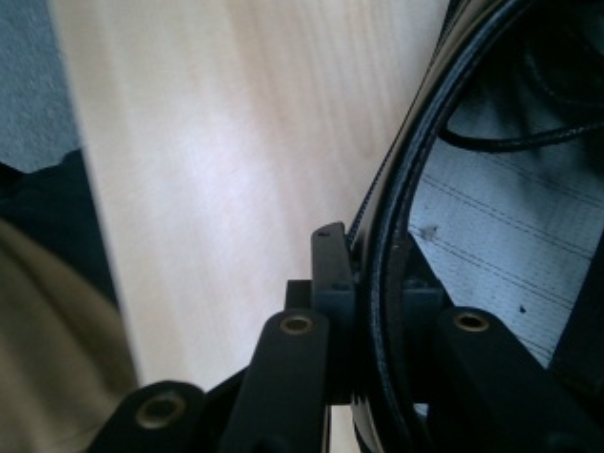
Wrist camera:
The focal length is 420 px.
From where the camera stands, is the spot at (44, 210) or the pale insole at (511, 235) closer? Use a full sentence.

Weighing the spot at (44, 210) against the pale insole at (511, 235) for camera distance, the nearer is the pale insole at (511, 235).

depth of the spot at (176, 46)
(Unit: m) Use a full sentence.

In camera coordinates, the spot at (176, 46) has a depth of 0.198 meters.

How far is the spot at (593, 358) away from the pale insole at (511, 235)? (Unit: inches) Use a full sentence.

The straight-line distance between the spot at (593, 358) and the pale insole at (511, 235) is 2.3 inches.

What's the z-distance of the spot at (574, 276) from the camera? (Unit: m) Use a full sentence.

The spot at (574, 276) is at a depth of 0.165 meters.

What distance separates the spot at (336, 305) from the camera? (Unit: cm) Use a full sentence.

The estimated depth of the spot at (336, 305) from the camera is 7.7 centimeters.

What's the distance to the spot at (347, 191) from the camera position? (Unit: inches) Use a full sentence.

From the viewpoint of this photo, the spot at (347, 191) is 7.2 inches away.

